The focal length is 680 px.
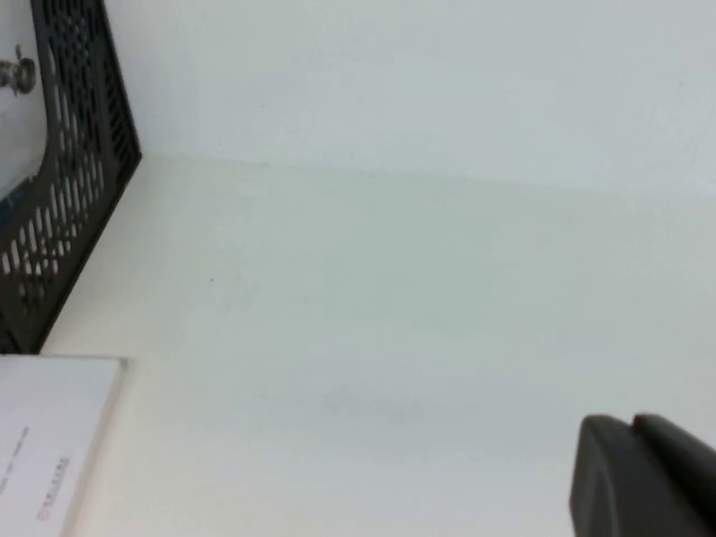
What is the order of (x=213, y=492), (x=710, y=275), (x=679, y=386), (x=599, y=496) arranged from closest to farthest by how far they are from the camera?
(x=599, y=496) → (x=213, y=492) → (x=679, y=386) → (x=710, y=275)

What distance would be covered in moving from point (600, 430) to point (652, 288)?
46.0 cm

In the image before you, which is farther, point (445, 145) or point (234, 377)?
point (445, 145)

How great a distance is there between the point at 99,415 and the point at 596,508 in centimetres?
37.7

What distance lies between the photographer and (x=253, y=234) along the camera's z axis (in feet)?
1.818

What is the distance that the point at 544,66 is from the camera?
53.3cm

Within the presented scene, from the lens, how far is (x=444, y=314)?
0.499m

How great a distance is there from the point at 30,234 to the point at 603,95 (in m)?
0.439

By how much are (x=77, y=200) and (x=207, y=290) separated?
0.385 ft

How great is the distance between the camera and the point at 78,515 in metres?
0.389

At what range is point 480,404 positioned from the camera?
1.464 feet

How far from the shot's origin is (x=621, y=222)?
22.76 inches

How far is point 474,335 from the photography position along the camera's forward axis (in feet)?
1.599

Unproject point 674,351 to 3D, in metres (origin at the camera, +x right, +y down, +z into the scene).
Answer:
(0.224, 0.048, 0.483)

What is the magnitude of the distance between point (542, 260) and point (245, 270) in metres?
0.235

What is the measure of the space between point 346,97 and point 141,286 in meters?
0.227

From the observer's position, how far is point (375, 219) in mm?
570

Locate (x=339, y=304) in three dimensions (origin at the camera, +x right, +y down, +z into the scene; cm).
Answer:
(-1.2, 1.6, 50.3)

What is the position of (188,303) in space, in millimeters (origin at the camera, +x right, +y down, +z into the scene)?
(-123, 15, 500)

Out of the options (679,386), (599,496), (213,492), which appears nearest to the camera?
(599,496)

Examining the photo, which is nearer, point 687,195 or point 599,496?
point 599,496

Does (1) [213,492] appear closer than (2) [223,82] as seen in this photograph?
Yes

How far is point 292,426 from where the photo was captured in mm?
431
